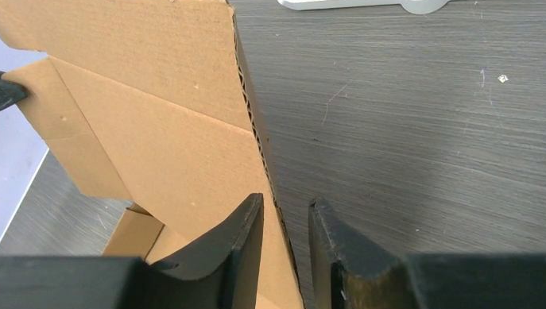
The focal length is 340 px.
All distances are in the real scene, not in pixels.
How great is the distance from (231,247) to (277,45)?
419 millimetres

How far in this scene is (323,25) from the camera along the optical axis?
1.448 feet

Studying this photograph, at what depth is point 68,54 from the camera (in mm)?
257

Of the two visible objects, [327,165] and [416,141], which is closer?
[416,141]

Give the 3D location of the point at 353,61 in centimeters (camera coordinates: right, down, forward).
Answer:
(9.4, -10.9, 39.9)

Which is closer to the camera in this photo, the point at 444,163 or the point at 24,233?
the point at 444,163

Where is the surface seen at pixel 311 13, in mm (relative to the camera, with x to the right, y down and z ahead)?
(52, -189, 459)

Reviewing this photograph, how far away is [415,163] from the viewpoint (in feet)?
1.056

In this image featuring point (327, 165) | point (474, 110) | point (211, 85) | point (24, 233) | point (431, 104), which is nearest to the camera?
point (211, 85)

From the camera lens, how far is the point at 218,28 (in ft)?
0.420

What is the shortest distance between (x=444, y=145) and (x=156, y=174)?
259 mm

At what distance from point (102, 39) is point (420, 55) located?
301 millimetres

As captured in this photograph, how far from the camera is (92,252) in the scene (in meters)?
0.510

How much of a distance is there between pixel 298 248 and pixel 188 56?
0.827 ft

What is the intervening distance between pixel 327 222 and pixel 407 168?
0.246 meters

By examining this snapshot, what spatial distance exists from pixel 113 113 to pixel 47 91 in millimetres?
99

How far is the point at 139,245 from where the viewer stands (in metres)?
0.437

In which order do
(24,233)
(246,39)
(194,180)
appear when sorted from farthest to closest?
(24,233), (246,39), (194,180)

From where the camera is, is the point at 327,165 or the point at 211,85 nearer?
the point at 211,85

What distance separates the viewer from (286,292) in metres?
0.224

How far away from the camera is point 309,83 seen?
419 millimetres

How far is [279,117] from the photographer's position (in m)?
0.425

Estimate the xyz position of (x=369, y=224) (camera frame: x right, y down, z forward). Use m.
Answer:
(0.092, 0.067, 0.324)
